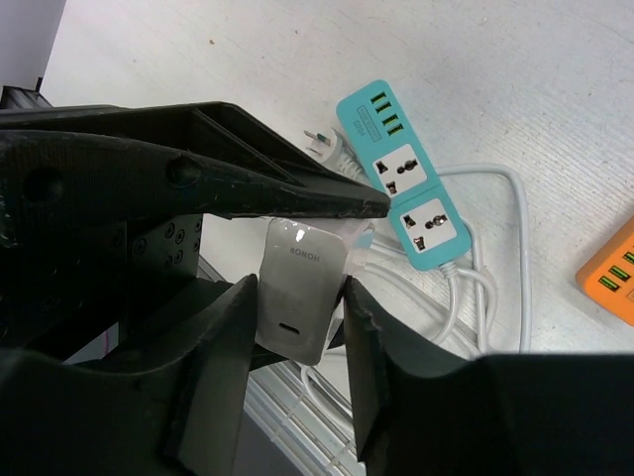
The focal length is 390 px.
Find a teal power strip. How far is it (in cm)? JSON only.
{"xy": [428, 225], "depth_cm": 30.2}
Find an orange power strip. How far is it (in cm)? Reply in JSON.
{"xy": [606, 278], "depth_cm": 26.9}
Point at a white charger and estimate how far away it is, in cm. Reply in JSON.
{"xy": [311, 255], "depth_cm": 12.9}
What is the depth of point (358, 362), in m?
0.10
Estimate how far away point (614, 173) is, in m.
0.28
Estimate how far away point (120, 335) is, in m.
0.14
